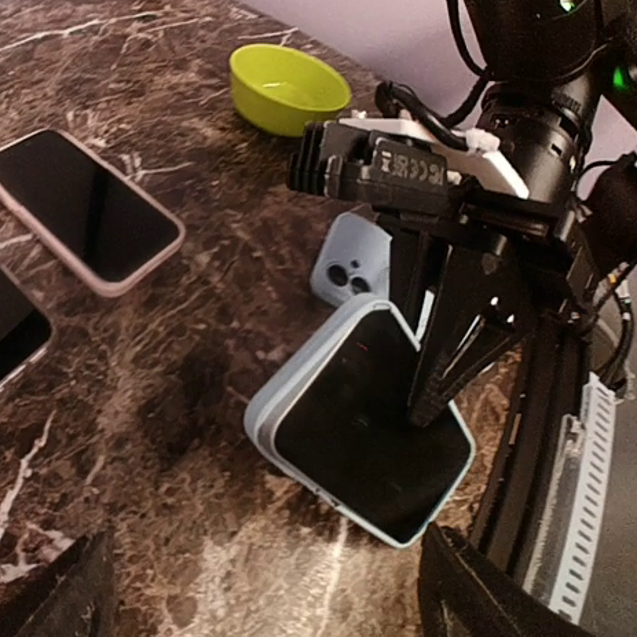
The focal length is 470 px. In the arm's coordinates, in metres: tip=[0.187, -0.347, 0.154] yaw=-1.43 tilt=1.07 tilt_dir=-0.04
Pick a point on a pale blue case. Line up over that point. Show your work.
Pale blue case: at (270, 406)
Where the gripper would land: (179, 582)
Gap right in the picture ~ 0.014 m
Gap up in the picture ~ 0.055 m
Picture right, in the arm's axes = (cos(yaw), sin(yaw)) = (cos(-1.43), sin(-1.43)) = (0.140, -0.990)
Picture up, in the arm's axes = (-sin(yaw), cos(yaw)) = (0.990, 0.140)
Move = gap right * picture right + gap up * picture up = 0.014 * (0.140, -0.990) + 0.055 * (0.990, 0.140) = (0.056, -0.006) m
New position = tip + move = (0.187, -0.347) + (0.056, -0.006) = (0.243, -0.353) m
Length of the move = sqrt(0.056**2 + (-0.006)**2) = 0.056 m
Lined up before moving (within 0.02 m)? 0.056 >= 0.02, so no
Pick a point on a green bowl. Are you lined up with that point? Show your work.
Green bowl: at (273, 72)
Where the gripper would land: (179, 582)
Gap right in the picture ~ 0.043 m
Gap up in the picture ~ 0.425 m
Picture right, in the arm's axes = (cos(yaw), sin(yaw)) = (cos(-1.43), sin(-1.43)) = (0.140, -0.990)
Picture up, in the arm's axes = (-sin(yaw), cos(yaw)) = (0.990, 0.140)
Move = gap right * picture right + gap up * picture up = 0.043 * (0.140, -0.990) + 0.425 * (0.990, 0.140) = (0.427, 0.017) m
New position = tip + move = (0.187, -0.347) + (0.427, 0.017) = (0.614, -0.330) m
Length of the move = sqrt(0.427**2 + 0.017**2) = 0.427 m
Lined up (within 0.02 m)? 0.427 >= 0.02, so no
